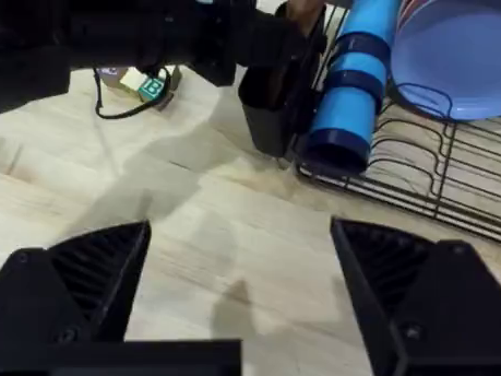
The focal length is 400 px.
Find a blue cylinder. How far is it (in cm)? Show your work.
Position in the image: (341, 142)
Edges: (328, 76), (383, 89)
Size in pixels = √((383 - 328)² + (89 - 76)²) = 57 px
True size ≈ 6.5 cm
Distance from the camera = focal length × true size / size in pixels = 400 × 6.5 / 57 = 45.6 cm
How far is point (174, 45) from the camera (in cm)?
30.9
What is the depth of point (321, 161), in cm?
48.3
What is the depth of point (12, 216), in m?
0.514
